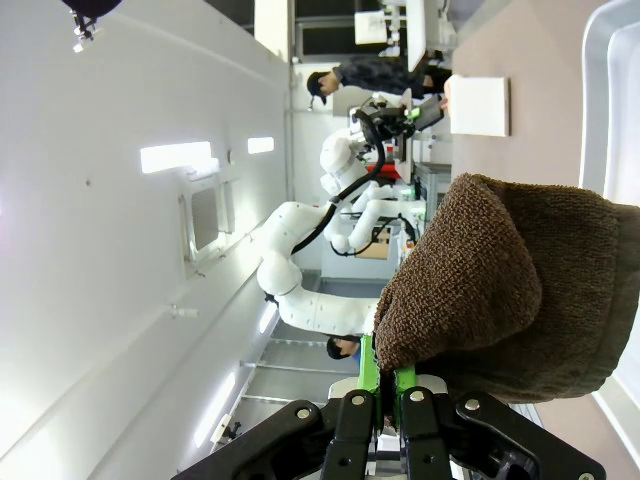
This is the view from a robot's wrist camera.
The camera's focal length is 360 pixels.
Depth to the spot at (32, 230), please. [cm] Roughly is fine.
130 cm
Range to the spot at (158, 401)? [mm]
2313 mm
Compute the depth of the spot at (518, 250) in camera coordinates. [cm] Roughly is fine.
10 cm
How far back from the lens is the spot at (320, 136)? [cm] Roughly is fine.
597 cm
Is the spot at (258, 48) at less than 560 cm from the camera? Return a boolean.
true
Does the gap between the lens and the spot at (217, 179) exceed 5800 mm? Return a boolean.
false
